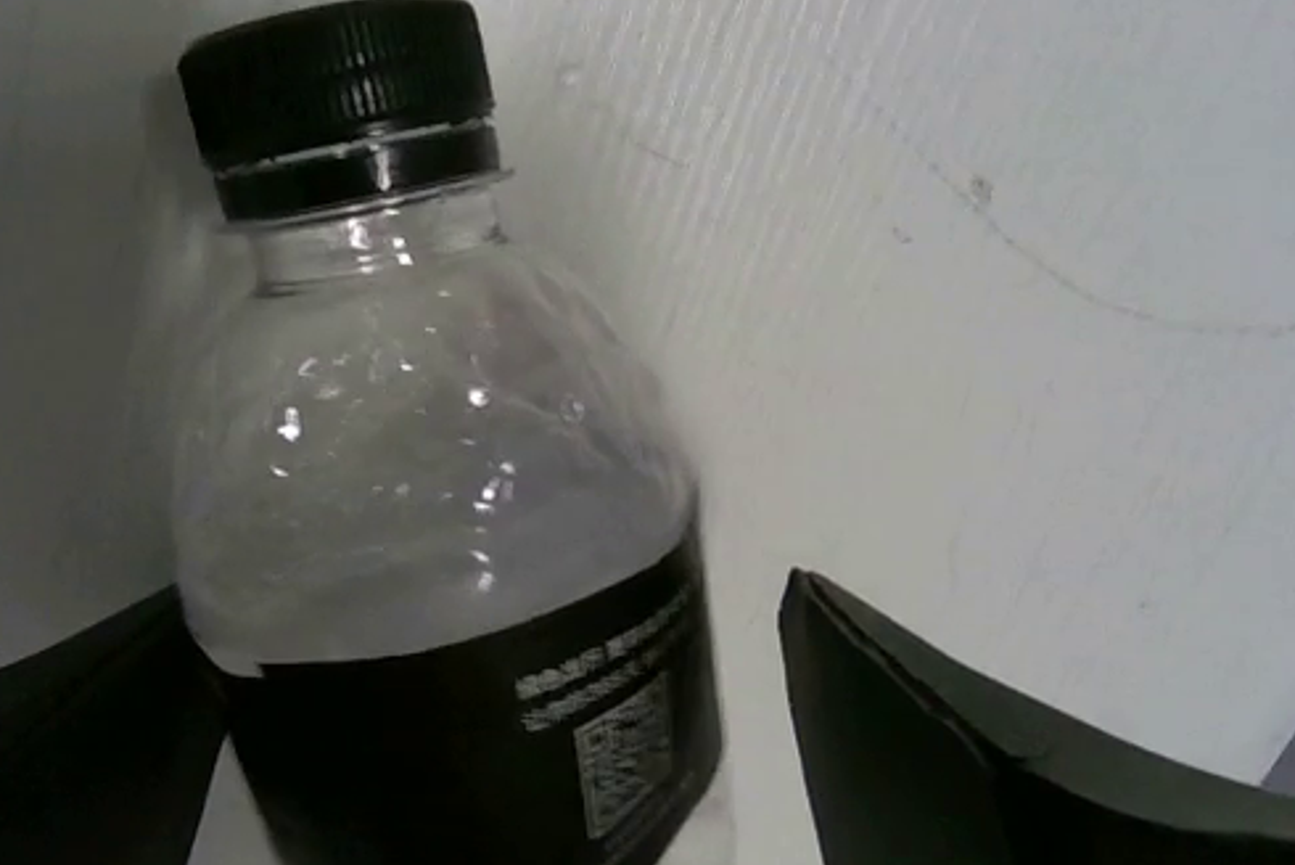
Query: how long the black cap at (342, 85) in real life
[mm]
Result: About 29 mm
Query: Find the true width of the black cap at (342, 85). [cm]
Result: About 1.7 cm
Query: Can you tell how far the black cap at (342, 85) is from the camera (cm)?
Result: About 9.4 cm
